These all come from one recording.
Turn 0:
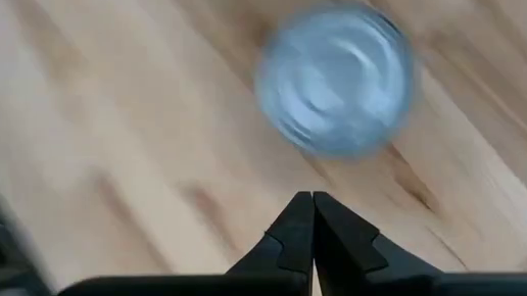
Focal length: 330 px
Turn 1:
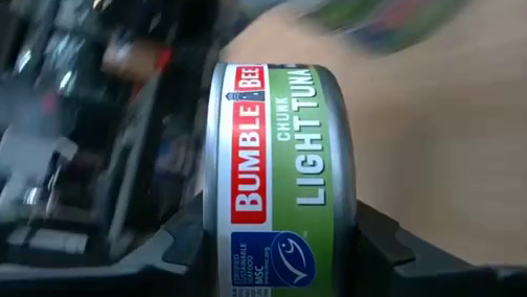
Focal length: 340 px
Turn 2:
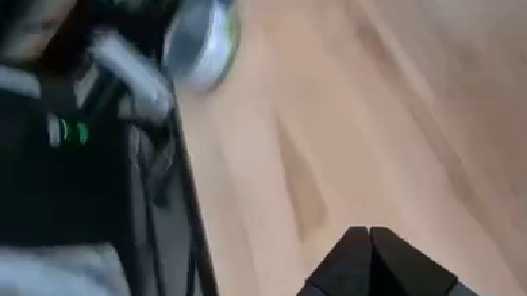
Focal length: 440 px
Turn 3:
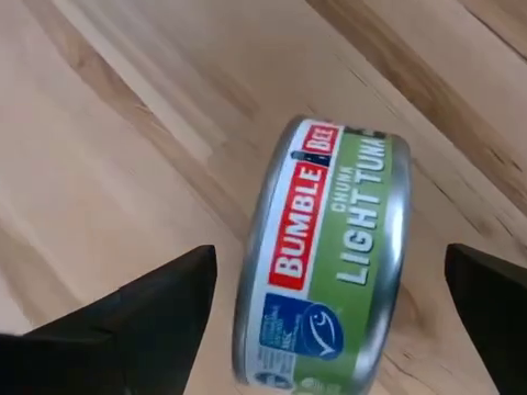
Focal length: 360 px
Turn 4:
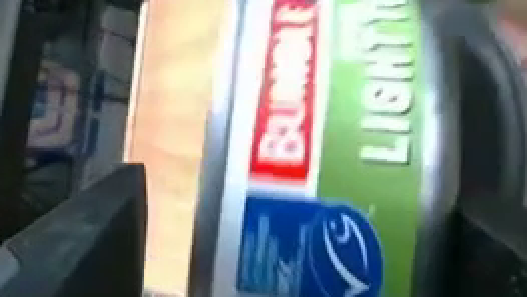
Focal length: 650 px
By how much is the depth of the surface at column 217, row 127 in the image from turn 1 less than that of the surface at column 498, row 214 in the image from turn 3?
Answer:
5.8 centimeters.
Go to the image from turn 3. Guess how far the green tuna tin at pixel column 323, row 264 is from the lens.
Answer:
7.6 centimeters.
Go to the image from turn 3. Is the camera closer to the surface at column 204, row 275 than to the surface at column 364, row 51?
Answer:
Yes.
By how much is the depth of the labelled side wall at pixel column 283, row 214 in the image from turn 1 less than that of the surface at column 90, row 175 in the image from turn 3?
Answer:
11.4 centimeters.
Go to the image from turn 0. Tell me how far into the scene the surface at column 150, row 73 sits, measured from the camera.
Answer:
24.6 centimeters.
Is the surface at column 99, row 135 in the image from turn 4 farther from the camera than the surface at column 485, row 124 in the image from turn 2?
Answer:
Yes.
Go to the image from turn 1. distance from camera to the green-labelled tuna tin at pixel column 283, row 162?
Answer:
7.8 centimeters.
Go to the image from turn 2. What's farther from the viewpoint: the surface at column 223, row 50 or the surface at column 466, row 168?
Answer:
The surface at column 223, row 50.
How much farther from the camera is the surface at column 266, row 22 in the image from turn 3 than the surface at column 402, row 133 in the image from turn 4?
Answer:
8.1 centimeters.
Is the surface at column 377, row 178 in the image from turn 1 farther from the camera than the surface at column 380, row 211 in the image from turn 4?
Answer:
Yes.
